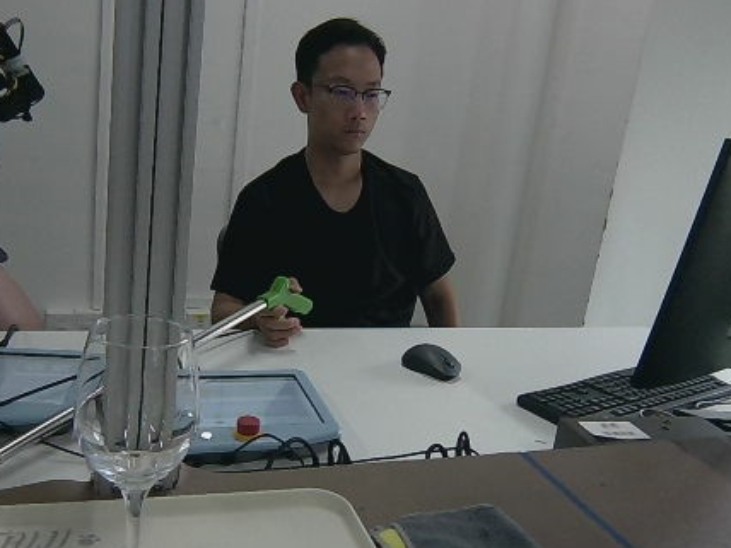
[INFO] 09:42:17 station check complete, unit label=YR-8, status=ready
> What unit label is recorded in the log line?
YR-8
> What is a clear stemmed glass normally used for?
Drinking beverages such as wine
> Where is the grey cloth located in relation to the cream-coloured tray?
The grey cloth is next to the tray, on its right side.
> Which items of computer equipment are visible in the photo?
A mouse, a keyboard and a monitor
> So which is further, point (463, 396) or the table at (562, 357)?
table at (562, 357)
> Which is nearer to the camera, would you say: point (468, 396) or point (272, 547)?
point (272, 547)
